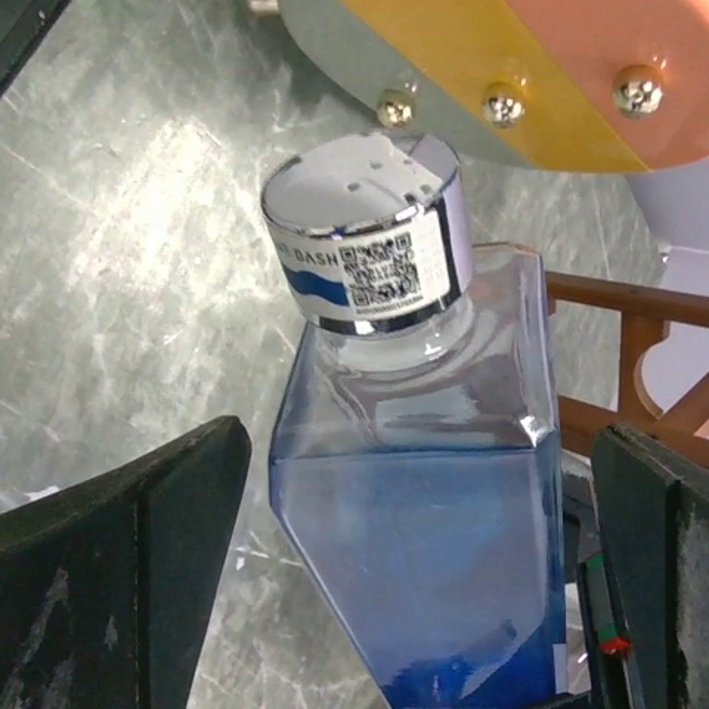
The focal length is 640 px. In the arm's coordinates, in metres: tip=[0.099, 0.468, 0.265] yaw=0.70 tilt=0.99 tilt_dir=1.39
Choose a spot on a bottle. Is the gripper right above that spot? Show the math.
Bottle: at (412, 466)
Going straight down, the gripper lands at: (33, 286)
Error right in the picture ≈ -0.025 m (measured parallel to the ground, though from here the point appears right of the landing spot)
Error up in the picture ≈ 0.009 m (measured parallel to the ground, though from here the point appears below the landing spot)
Picture right, in the arm's axes = (cos(yaw), sin(yaw)) = (cos(0.70), sin(0.70)) = (0.765, 0.644)
Picture up, in the arm's axes = (-sin(yaw), cos(yaw)) = (-0.644, 0.765)
Move = error right × picture right + error up × picture up = -0.025 × (0.765, 0.644) + 0.009 × (-0.644, 0.765) = (-0.025, -0.009) m
New position = tip + move = (0.099, 0.468) + (-0.025, -0.009) = (0.074, 0.459) m
Distance to move = √((-0.025)² + (-0.009)²) = 0.027 m
Lined up (within 0.02 m)? 0.027 ≥ 0.02, so no
